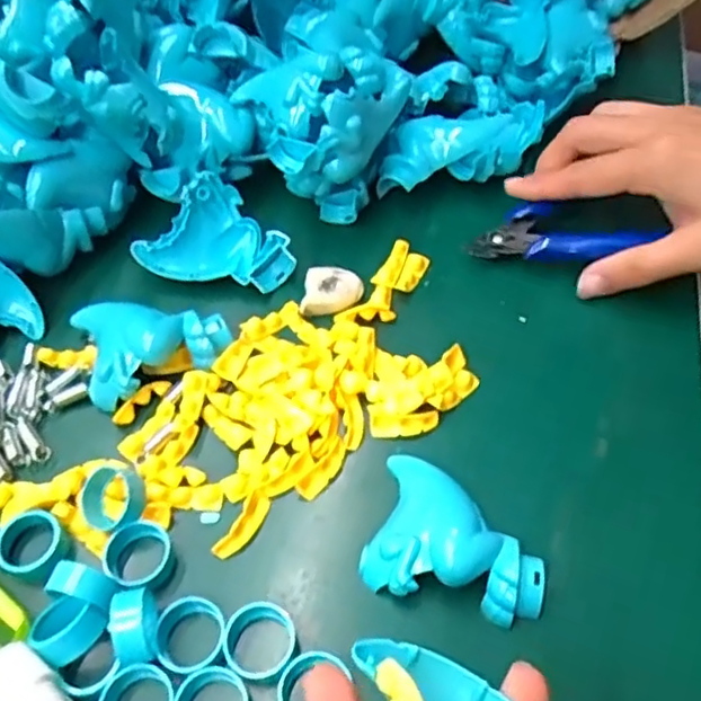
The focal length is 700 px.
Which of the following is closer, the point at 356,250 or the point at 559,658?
the point at 559,658

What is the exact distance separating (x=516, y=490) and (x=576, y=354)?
79 millimetres

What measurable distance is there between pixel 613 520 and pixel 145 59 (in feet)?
1.10

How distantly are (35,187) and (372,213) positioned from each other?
0.17 m

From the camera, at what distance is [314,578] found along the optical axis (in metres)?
0.27

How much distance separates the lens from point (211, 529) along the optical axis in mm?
286

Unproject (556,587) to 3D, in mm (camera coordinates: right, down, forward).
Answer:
(80, 92, 271)

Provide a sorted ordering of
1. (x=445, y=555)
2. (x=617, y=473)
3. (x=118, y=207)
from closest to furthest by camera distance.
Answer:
(x=445, y=555), (x=617, y=473), (x=118, y=207)

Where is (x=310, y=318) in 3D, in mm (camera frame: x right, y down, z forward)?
(-20, -16, 346)

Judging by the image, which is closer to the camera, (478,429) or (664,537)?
(664,537)

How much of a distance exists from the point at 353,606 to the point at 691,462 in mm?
154

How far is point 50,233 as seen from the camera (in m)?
0.34

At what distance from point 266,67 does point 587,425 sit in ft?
0.83

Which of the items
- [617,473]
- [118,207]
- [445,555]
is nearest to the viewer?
[445,555]

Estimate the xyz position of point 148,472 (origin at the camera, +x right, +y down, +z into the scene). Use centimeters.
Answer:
(-8.5, 5.1, 29.3)

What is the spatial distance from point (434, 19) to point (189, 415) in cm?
29.4

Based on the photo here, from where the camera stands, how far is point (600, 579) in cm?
27.1

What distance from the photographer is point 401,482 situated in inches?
11.37

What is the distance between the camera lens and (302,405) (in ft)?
0.98

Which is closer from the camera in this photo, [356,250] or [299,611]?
[299,611]

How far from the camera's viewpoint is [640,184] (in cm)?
32.1

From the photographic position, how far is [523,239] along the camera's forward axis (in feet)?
1.16

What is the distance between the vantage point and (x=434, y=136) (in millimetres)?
372
